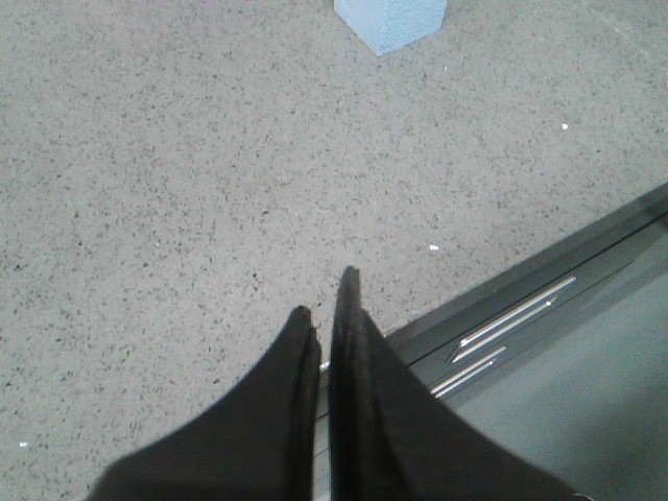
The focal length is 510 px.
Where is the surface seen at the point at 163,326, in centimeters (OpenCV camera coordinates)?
(-9.0, 5.2, 27.0)

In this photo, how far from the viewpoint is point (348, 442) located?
0.280 feet

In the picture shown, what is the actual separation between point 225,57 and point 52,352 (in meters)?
0.229

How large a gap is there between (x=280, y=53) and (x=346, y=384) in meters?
0.329

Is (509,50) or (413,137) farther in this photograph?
(509,50)

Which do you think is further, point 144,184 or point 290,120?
point 290,120

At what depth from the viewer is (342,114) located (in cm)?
35.2

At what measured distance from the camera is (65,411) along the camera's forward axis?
0.246 metres

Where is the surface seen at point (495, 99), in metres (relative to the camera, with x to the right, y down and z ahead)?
(0.114, -0.091, 0.366)

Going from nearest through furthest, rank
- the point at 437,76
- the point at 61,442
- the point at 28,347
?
the point at 61,442
the point at 28,347
the point at 437,76

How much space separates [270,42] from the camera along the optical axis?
0.387 m

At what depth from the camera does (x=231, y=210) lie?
30.8cm

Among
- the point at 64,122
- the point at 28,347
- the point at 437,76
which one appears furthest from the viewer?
the point at 437,76

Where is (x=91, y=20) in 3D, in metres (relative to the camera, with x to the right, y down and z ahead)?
(-0.184, -0.157, 0.391)

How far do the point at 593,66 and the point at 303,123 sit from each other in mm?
225

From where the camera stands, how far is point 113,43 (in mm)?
379

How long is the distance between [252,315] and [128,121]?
0.163m

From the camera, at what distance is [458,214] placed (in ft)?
1.028

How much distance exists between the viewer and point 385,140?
342 mm

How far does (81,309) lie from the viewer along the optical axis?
0.272m

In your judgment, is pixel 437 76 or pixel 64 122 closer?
pixel 64 122

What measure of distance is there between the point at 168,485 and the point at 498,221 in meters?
0.287

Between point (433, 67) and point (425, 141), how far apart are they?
72mm
